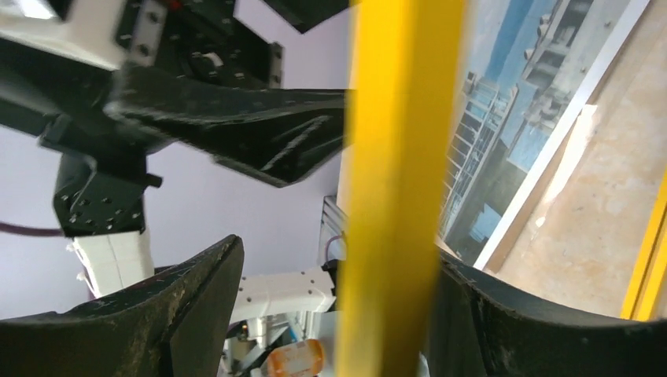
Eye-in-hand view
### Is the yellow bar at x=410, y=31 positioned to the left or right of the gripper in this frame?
Right.

